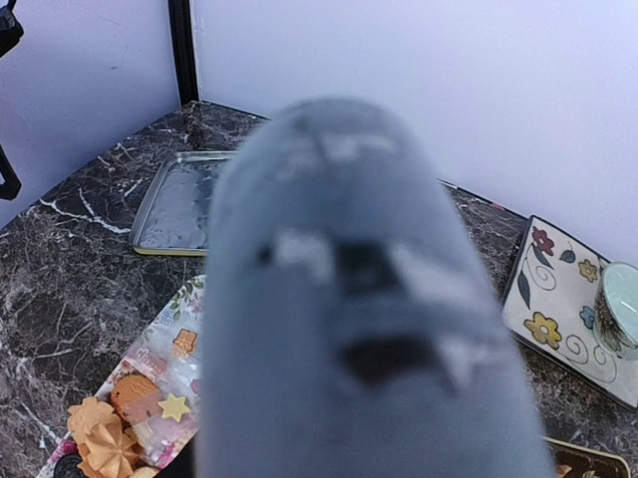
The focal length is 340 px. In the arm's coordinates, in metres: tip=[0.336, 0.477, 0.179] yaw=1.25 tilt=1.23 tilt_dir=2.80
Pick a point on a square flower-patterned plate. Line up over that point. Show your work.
Square flower-patterned plate: at (550, 291)
Spot straight below the gripper: (295, 469)
Offset right in the picture ~ 0.285 m
Offset up in the picture ~ 0.158 m
Picture right, in the arm's axes = (cos(yaw), sin(yaw)) = (cos(1.25), sin(1.25)) = (0.315, 0.949)
Picture up, in the arm's axes = (-sin(yaw), cos(yaw)) = (-0.949, 0.315)
Move = offset right * picture right + offset up * picture up = 0.285 * (0.315, 0.949) + 0.158 * (-0.949, 0.315) = (-0.060, 0.320) m
Goal = tip + move = (0.336, 0.477) + (-0.060, 0.320) = (0.276, 0.797) m
Distance to move = sqrt((-0.060)**2 + 0.320**2) = 0.326 m
Lined up before moving (within 0.02 m)? 0.326 >= 0.02, so no
